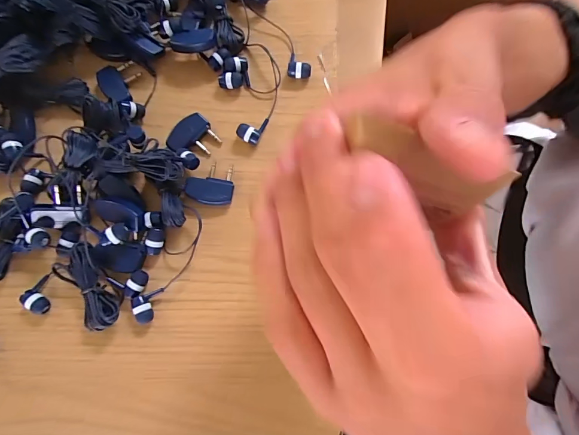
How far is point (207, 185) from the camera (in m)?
0.253
